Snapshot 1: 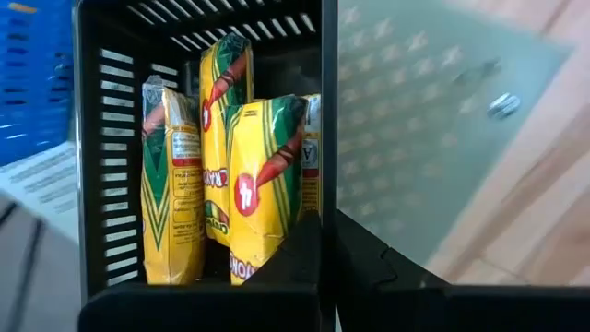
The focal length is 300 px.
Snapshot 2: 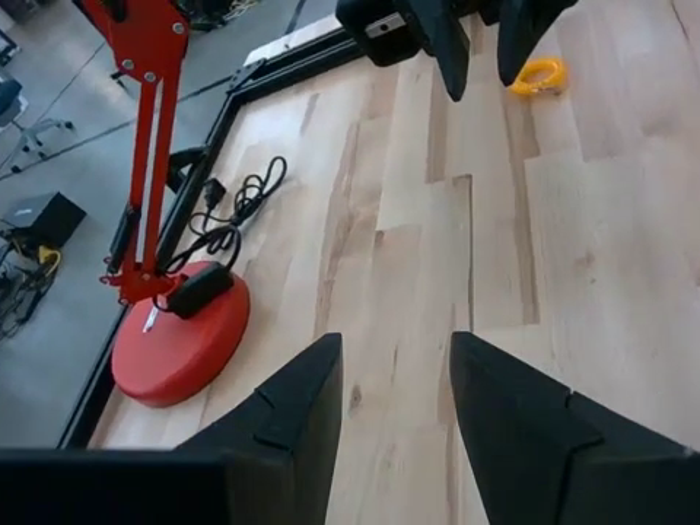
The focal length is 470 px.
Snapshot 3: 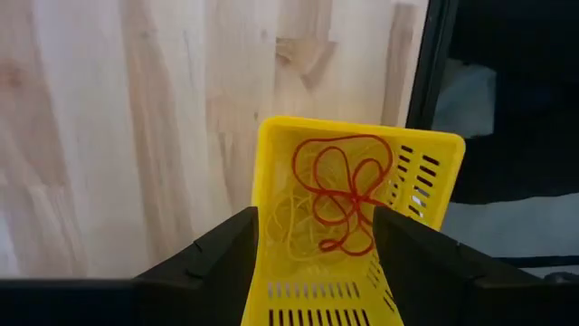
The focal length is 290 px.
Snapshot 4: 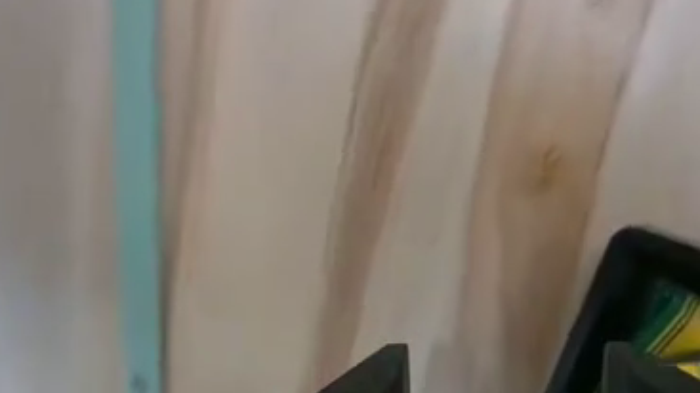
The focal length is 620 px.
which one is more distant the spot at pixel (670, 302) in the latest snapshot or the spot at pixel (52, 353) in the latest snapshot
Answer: The spot at pixel (52, 353) in the latest snapshot.
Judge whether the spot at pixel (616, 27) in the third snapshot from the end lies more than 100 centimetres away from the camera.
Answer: No.
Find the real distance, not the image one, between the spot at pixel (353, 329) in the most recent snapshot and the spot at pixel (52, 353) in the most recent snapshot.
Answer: 11.9 centimetres.
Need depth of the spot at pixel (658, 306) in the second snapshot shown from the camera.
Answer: 27.3 centimetres.
